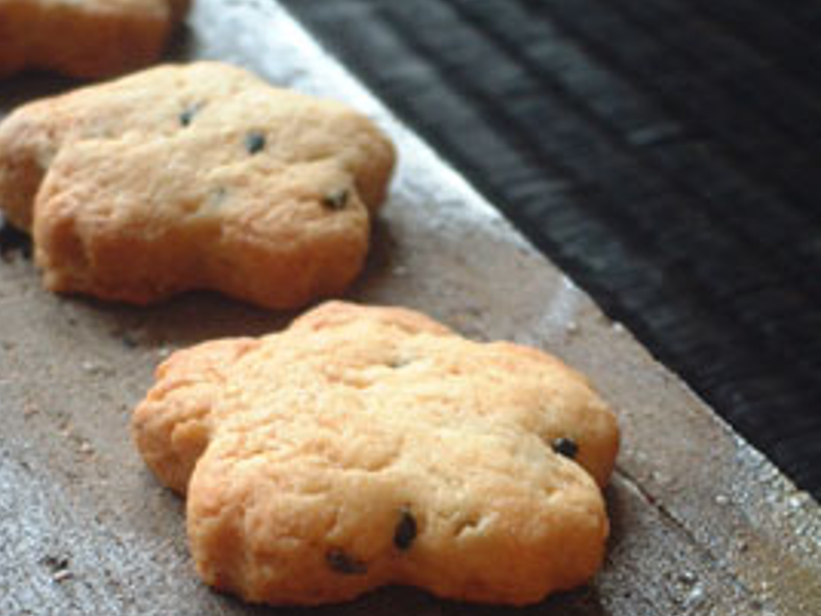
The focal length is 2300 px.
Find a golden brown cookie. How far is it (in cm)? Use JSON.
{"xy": [381, 461], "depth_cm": 22.0}
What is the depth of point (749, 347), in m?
0.266
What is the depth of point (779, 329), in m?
0.269
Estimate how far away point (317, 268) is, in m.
0.253
